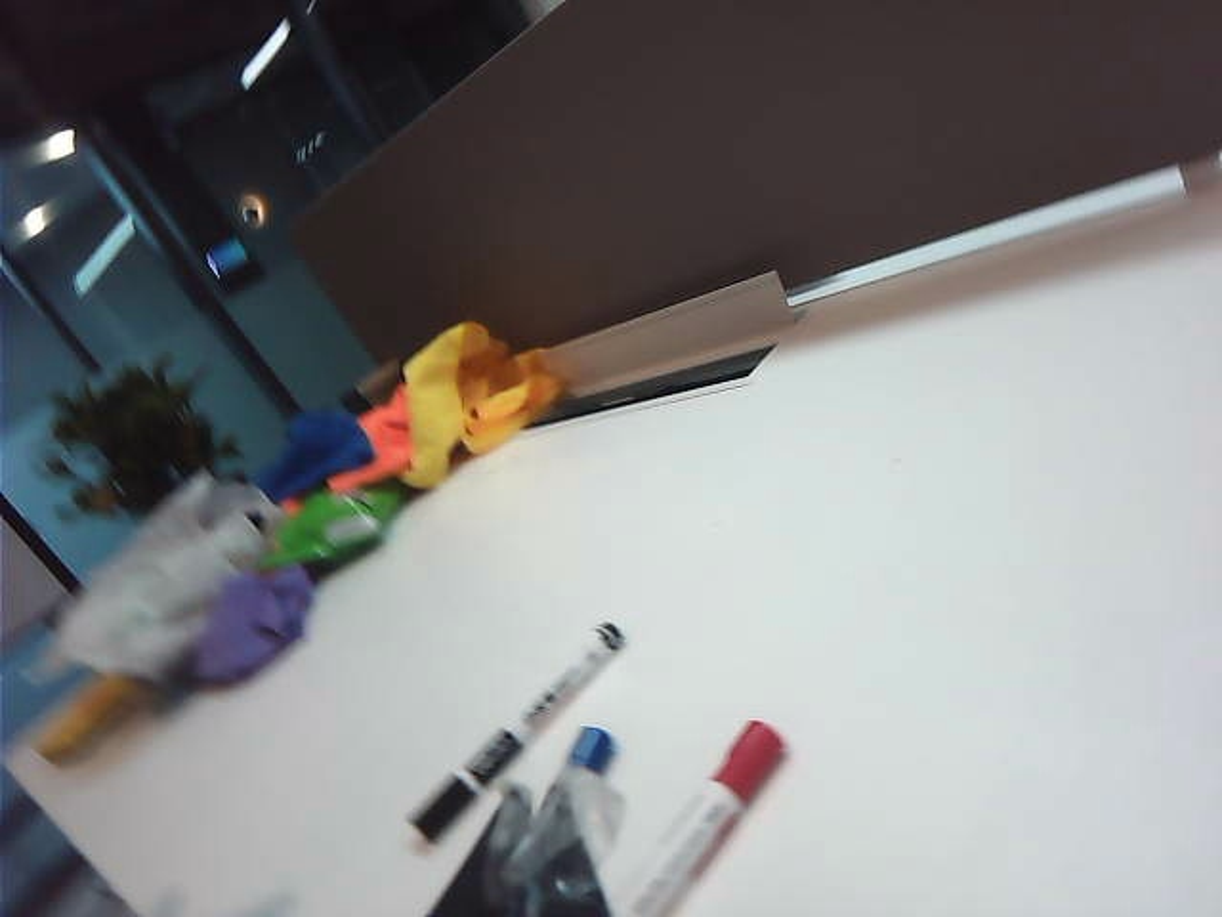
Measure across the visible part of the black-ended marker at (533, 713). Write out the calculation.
Actual size ≈ 14.2 cm
Edge pixels: (420, 830), (616, 629)
Size in the image = √((616 − 420)² + (830 − 629)²) = 281 px
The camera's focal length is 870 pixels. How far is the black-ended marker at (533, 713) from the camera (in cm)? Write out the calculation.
Distance from the camera = focal length × actual size / size in the image = 870 × 14.2 / 281 = 44.0 cm
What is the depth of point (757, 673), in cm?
39.7
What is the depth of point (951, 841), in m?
0.274
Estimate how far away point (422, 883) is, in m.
0.404
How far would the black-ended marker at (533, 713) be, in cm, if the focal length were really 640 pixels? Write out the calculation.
Distance from the camera = focal length × actual size / size in the image = 640 × 14.2 / 281 = 32.3 cm
